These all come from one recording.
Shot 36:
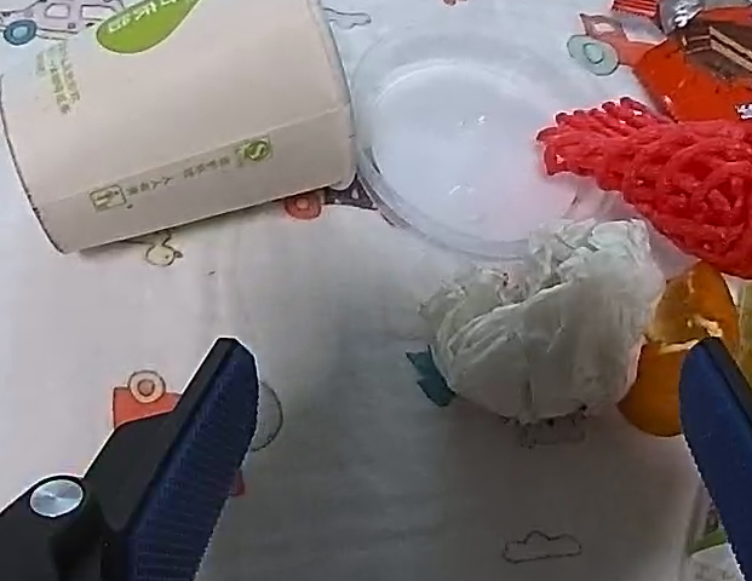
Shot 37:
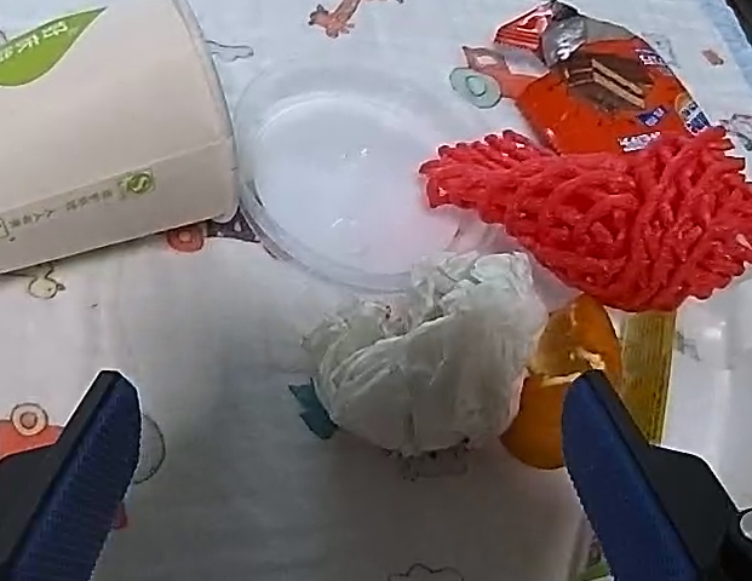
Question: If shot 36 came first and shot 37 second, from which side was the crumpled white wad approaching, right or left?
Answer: right

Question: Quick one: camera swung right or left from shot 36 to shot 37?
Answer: right

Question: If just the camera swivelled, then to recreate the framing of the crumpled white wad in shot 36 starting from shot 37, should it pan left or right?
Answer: left

